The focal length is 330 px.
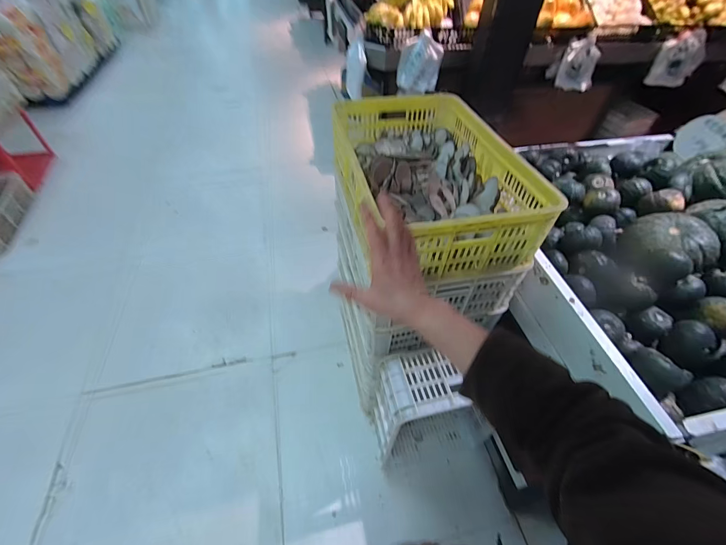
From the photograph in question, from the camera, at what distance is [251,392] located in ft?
5.062

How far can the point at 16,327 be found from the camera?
1.721m

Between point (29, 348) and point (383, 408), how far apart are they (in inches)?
72.35

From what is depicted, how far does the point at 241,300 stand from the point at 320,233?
69.3 cm

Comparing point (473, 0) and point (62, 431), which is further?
point (473, 0)

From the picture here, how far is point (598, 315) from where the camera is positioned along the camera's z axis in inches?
32.64

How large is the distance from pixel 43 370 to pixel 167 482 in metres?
0.901

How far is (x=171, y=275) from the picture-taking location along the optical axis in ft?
6.745

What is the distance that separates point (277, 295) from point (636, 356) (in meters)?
1.567

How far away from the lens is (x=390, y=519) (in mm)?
1239

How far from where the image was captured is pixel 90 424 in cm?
145.9

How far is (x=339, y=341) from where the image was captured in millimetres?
1699

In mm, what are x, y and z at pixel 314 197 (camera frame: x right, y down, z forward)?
(-373, -569, 2549)

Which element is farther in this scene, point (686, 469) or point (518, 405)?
point (518, 405)

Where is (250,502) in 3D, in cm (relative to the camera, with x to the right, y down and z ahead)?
(-42.9, 87.6, 127.7)

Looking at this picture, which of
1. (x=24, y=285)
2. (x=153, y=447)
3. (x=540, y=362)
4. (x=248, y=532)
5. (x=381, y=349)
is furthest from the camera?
(x=24, y=285)

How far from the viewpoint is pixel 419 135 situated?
106.6 centimetres

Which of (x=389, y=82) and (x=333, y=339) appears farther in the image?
(x=389, y=82)

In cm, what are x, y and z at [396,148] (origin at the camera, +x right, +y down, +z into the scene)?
(10.4, -38.7, 104.5)

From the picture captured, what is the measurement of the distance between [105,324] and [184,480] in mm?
979

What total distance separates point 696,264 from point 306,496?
144.9cm

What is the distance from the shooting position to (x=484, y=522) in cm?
123.3

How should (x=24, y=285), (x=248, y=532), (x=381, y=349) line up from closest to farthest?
1. (x=381, y=349)
2. (x=248, y=532)
3. (x=24, y=285)
